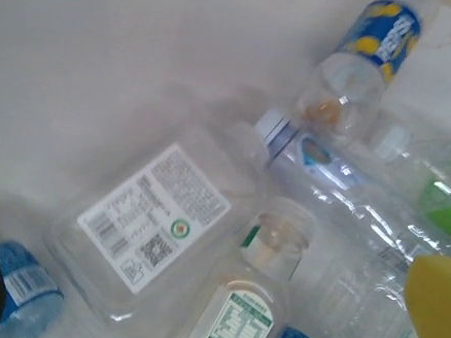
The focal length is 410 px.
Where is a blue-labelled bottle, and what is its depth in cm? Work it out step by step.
Pixel: (338, 101)
Edge pixels: (350, 30), (403, 62)
Size in the image = sqrt((403 - 350)^2 + (62 - 30)^2) = 62 px
Actual size: about 5.1 cm
Depth = focal length * actual size / size in the image = 410 * 5.1 / 62 = 33.7 cm
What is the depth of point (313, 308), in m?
0.30
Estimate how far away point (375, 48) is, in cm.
33.0
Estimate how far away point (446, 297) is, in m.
0.08
